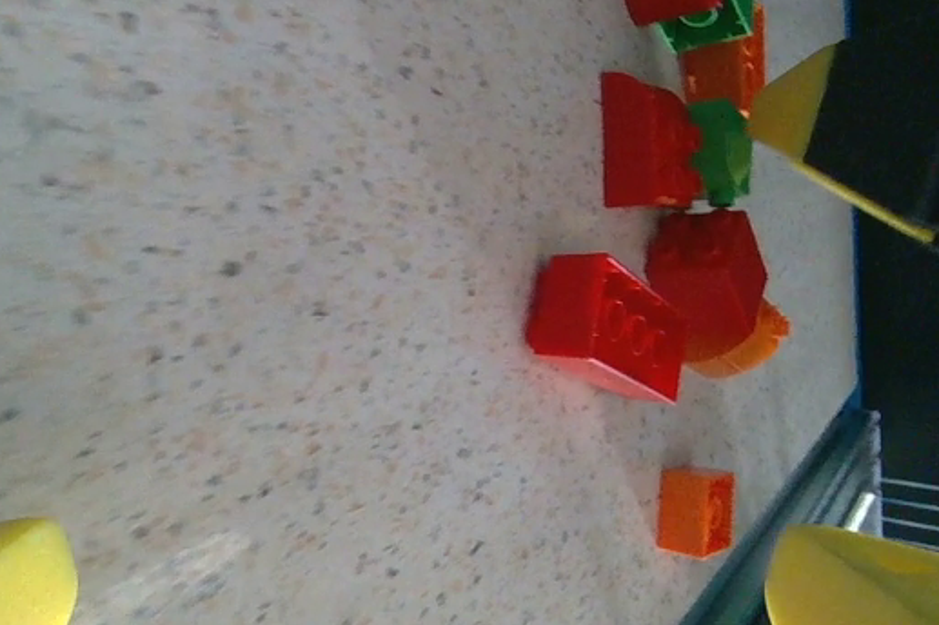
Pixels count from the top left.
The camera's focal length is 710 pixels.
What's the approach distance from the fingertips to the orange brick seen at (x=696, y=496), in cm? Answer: 14.9 cm
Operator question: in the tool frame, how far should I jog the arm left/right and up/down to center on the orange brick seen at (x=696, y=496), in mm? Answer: 111 mm to the right, 124 mm down
